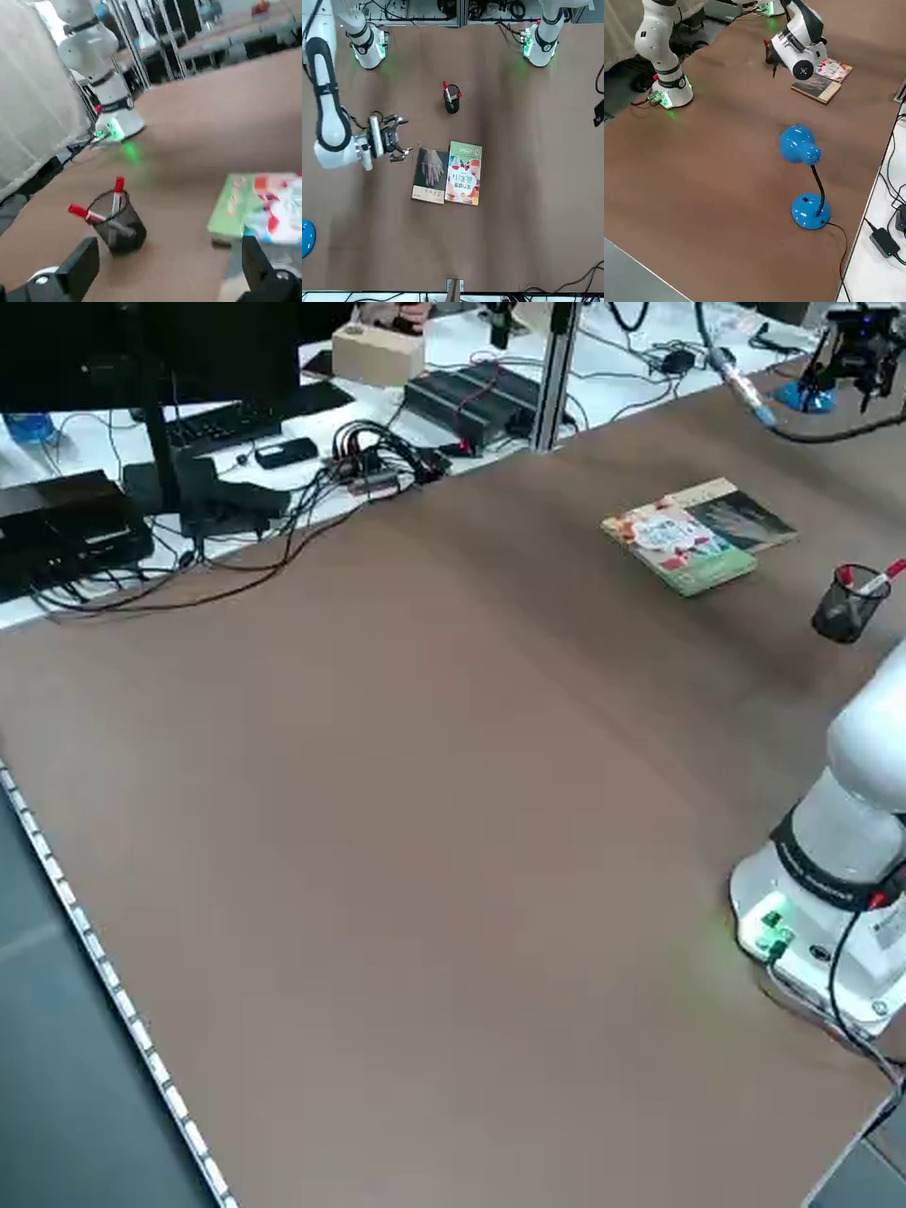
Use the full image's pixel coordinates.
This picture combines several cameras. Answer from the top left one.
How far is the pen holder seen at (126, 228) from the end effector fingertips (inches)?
about 12.8 inches

